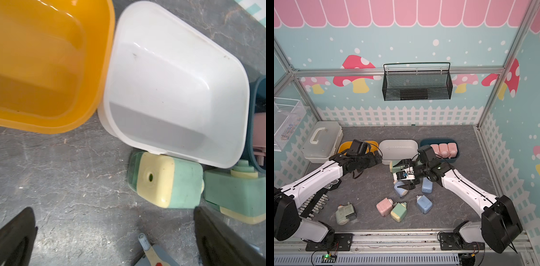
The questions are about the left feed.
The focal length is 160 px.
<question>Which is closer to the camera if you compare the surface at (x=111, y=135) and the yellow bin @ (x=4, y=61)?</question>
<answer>The yellow bin @ (x=4, y=61).</answer>
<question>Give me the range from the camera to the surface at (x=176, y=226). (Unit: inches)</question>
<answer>11.6 in.</answer>
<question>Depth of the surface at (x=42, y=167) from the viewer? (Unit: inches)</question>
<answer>7.3 in.</answer>
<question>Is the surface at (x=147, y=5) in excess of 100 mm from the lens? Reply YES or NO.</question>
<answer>YES.</answer>
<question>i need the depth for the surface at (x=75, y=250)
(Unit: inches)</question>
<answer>8.1 in.</answer>
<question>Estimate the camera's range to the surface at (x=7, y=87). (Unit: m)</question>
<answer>0.162 m.</answer>
